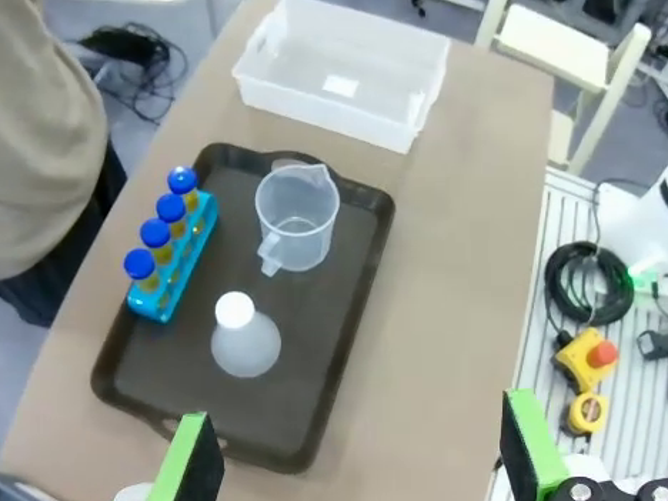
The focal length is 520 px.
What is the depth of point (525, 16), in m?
1.226
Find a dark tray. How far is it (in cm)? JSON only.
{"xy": [157, 373], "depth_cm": 61.8}
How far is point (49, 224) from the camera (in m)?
0.693
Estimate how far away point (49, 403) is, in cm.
59.8
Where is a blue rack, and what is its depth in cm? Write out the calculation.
Pixel: (157, 304)
Edges: (144, 316), (205, 193)
Size in the image = √((205 - 144)² + (316 - 193)²) = 137 px
Physical size ≈ 17.4 cm
Depth = focal length · physical size / size in the image = 520 · 17.4 / 137 = 66.0 cm
